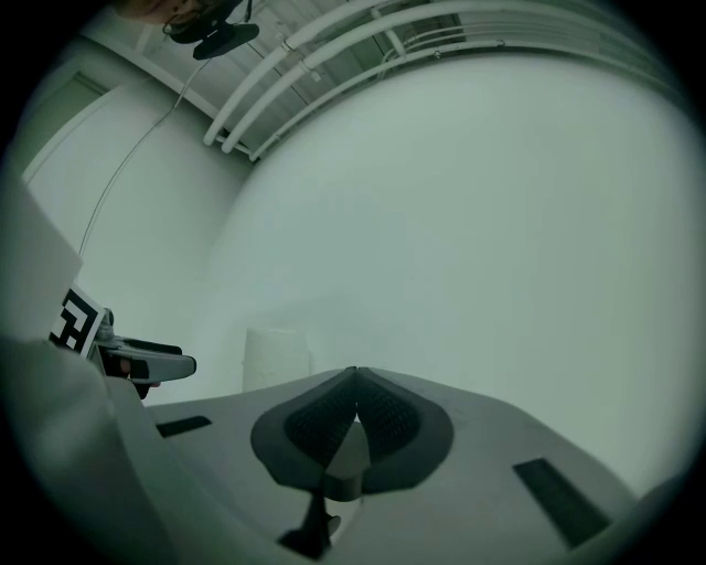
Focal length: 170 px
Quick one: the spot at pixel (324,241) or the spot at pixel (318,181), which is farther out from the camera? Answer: the spot at pixel (318,181)
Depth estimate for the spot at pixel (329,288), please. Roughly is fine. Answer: 0.25m
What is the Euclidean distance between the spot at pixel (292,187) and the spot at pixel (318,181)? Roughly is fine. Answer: 0.14m
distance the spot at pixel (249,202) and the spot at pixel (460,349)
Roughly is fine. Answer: 1.02m
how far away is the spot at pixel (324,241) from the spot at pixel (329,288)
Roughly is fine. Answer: 0.10m
